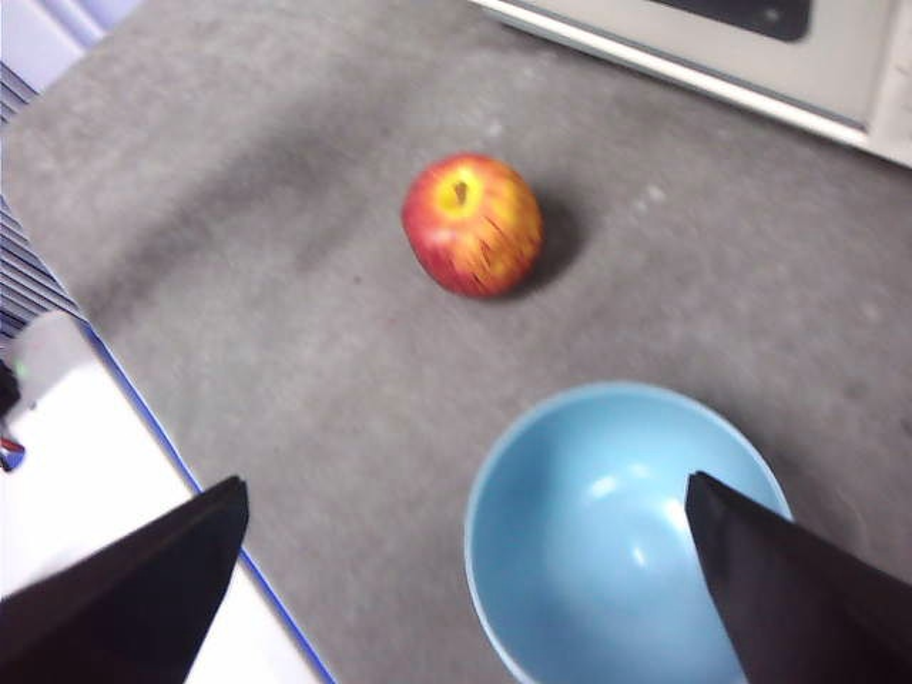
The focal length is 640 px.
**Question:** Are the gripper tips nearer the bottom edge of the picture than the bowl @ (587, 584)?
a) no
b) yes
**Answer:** a) no

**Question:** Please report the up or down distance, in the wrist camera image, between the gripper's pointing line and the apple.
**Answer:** 0.6 inches up.

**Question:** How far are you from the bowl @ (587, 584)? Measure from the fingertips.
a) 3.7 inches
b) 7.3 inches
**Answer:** b) 7.3 inches

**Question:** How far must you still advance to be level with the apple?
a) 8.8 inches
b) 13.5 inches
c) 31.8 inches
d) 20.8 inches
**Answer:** a) 8.8 inches

